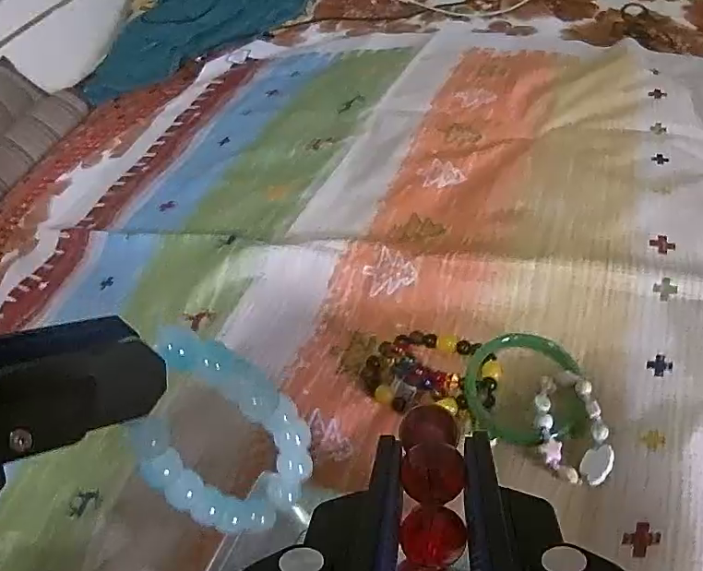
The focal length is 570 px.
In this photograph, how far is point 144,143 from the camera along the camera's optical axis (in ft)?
2.283

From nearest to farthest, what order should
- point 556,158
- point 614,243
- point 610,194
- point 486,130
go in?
point 614,243 → point 610,194 → point 556,158 → point 486,130

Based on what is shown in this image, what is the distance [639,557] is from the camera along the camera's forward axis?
0.228m

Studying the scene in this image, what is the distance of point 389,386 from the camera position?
0.344 meters

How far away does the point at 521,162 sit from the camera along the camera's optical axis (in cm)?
47.7

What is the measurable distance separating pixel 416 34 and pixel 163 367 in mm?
711

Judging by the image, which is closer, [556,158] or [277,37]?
[556,158]

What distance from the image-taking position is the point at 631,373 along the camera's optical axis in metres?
0.308

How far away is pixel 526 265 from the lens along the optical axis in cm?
37.1

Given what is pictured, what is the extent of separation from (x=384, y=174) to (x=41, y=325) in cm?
35.0

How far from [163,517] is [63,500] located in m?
0.090

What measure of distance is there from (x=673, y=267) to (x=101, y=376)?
1.188ft

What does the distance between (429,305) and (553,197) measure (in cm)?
14.5

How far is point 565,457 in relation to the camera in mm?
285

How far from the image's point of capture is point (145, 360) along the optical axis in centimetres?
12.3

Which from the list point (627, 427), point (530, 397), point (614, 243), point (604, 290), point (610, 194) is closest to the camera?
point (627, 427)

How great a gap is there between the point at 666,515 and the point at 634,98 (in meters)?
0.432

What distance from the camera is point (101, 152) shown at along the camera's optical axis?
2.365 feet

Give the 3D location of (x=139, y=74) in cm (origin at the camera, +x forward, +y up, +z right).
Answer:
(85.3, 34.8, -36.0)

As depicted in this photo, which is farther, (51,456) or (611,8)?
(611,8)

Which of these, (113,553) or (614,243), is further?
(614,243)

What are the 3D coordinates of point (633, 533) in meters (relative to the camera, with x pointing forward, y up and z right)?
(0.239, -0.124, 0.138)

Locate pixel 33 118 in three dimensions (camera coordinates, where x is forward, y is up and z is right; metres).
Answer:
(0.775, 0.266, -0.514)
